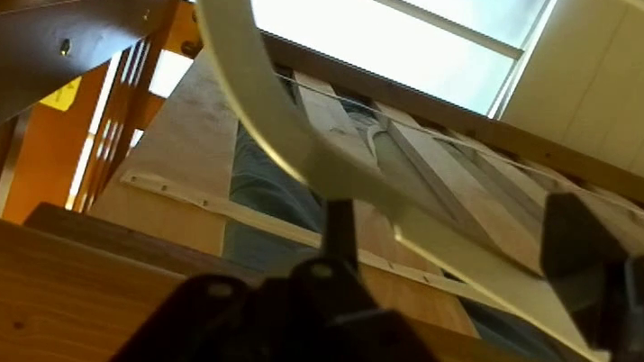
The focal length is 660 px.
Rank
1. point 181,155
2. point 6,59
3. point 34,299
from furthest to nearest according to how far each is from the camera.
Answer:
point 181,155, point 6,59, point 34,299

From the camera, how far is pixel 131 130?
4.591 ft

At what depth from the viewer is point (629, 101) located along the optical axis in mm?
1448

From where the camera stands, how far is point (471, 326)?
393 millimetres

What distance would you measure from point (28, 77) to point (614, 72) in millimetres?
1298

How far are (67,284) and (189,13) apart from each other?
3.763 feet

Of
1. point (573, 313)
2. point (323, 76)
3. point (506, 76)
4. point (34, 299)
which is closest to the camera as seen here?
point (573, 313)

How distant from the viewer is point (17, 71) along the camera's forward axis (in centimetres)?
42.4

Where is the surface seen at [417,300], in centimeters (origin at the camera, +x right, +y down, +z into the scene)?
(5.8, 7.2, 40.1)

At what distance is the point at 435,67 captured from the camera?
141.3 cm

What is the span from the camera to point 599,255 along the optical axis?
0.440ft

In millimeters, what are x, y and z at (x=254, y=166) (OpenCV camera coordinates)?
(-60, -14, 593)

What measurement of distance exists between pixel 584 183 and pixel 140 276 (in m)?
1.326

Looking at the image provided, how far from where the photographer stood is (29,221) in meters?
0.216

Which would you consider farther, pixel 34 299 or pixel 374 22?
pixel 374 22

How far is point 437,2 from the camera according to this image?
1.362 meters

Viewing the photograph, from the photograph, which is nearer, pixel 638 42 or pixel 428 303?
pixel 428 303

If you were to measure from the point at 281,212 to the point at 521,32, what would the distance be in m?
1.089

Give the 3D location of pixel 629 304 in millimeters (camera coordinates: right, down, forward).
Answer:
(54, 22, 116)

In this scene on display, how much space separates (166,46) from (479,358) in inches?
46.09

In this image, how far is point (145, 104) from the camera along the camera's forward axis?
1385 mm

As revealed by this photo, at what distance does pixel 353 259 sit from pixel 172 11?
118.8cm
